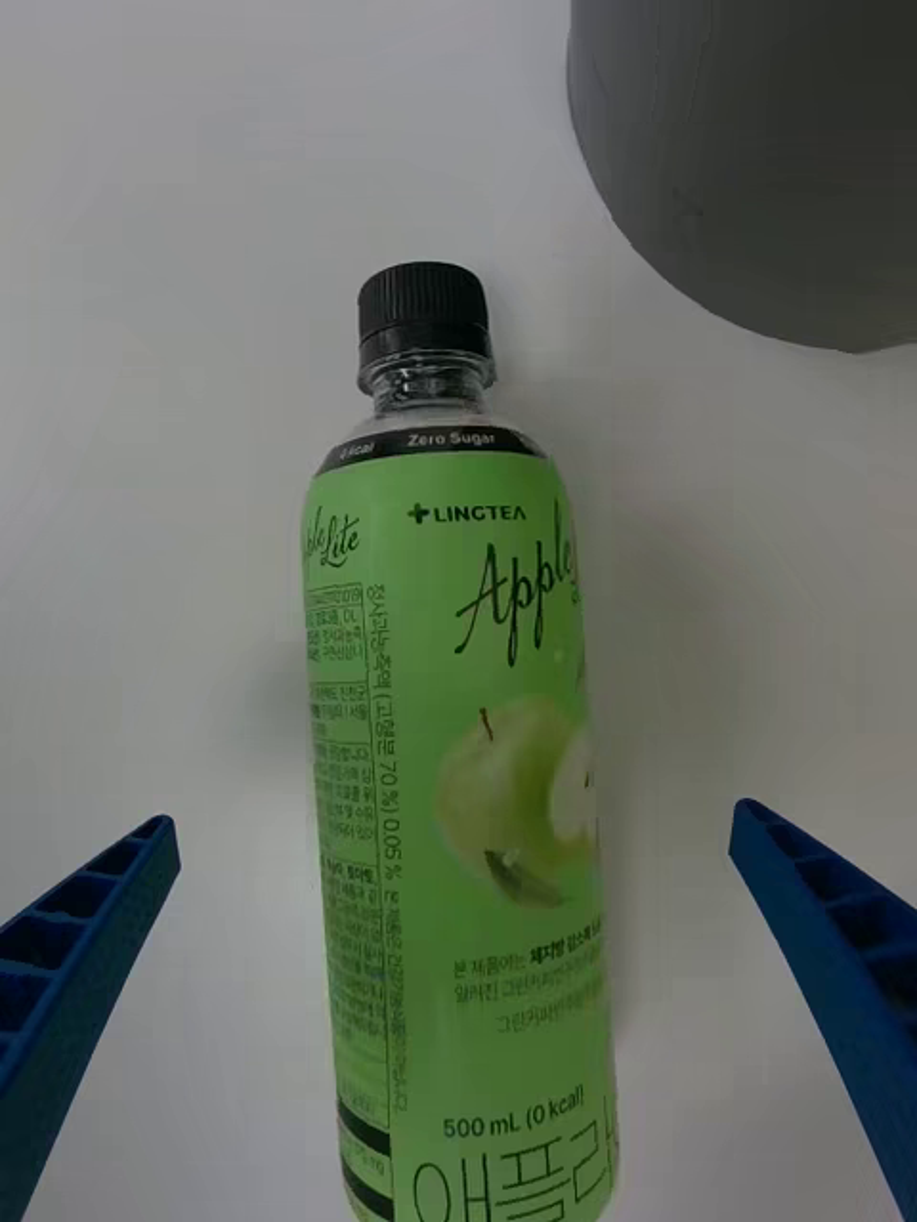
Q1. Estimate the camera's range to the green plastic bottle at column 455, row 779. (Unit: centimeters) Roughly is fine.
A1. 14 cm.

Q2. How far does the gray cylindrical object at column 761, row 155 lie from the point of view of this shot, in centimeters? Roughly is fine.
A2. 14 cm.

